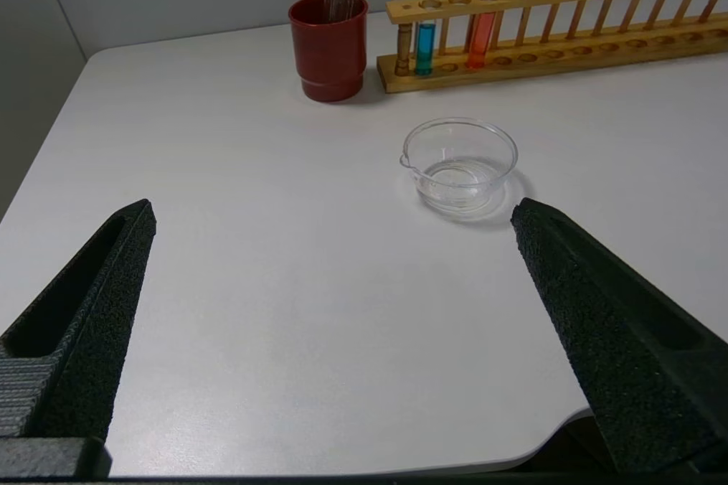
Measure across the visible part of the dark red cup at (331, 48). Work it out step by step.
True size ≈ 7.4 cm
Endpoints: (294, 47), (365, 49)
Size in the image = sqrt((365 - 294)^2 + (49 - 47)^2) = 71 px
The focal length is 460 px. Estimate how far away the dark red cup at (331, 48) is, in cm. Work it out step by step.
Distance = focal length * true size / size in the image = 460 * 7.4 / 71 = 47.9 cm
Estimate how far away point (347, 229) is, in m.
0.380
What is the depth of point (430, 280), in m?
0.337
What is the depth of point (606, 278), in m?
0.091
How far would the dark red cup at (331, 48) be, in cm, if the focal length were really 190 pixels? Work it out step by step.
Distance = focal length * true size / size in the image = 190 * 7.4 / 71 = 19.8 cm
